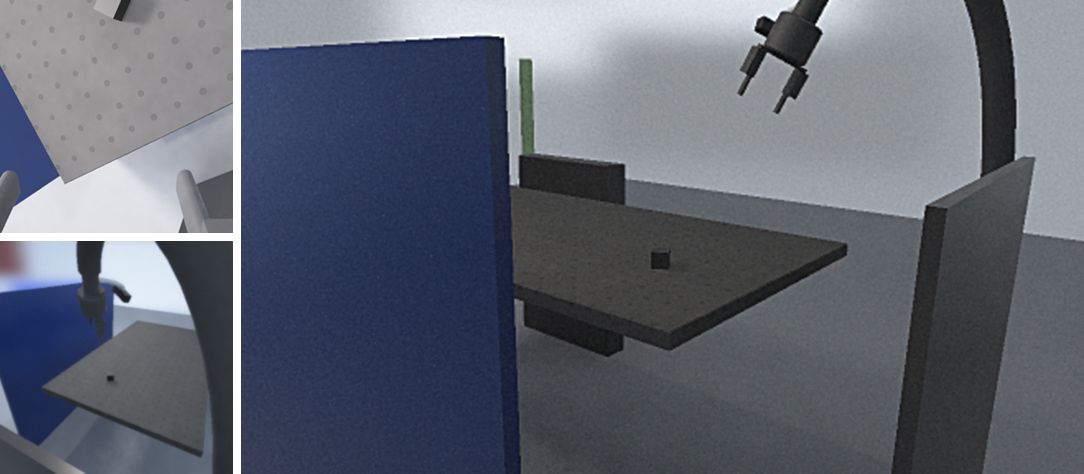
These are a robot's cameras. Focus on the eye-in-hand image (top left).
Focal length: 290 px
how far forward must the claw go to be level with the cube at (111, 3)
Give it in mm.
~312 millimeters.
